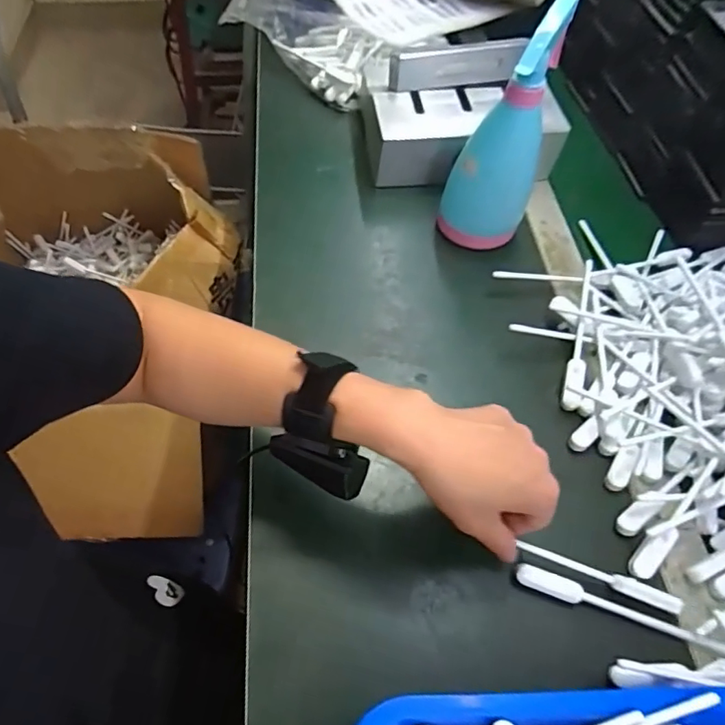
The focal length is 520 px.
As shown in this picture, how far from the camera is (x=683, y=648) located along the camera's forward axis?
0.374 metres

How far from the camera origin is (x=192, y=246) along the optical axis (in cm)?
65.1

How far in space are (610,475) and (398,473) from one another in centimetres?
16.3

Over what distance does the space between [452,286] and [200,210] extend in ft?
1.121

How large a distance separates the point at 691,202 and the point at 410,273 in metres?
0.289

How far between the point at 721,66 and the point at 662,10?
10.9 cm

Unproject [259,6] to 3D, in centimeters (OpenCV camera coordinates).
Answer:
(-15.2, -48.5, 75.2)

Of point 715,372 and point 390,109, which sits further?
point 390,109

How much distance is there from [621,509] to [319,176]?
452 mm

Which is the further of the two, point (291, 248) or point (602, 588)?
point (291, 248)

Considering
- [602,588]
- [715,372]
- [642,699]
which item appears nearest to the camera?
[642,699]

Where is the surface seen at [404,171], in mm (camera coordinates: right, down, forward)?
(38, -206, 614)

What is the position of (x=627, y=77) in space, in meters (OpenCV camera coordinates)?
(0.283, -0.312, 0.679)

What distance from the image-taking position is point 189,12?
4.215 ft

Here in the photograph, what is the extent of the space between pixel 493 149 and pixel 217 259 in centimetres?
34.6

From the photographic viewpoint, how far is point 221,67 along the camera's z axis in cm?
132.5

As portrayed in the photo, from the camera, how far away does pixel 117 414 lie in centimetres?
64.3

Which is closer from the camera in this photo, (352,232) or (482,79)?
(352,232)

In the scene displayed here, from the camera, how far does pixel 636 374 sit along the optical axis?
49.1 cm

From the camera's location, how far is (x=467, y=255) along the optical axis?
582 millimetres

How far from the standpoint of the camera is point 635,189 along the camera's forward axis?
0.676 m

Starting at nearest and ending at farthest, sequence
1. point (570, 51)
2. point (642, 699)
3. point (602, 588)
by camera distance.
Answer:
1. point (642, 699)
2. point (602, 588)
3. point (570, 51)

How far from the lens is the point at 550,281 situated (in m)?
0.557
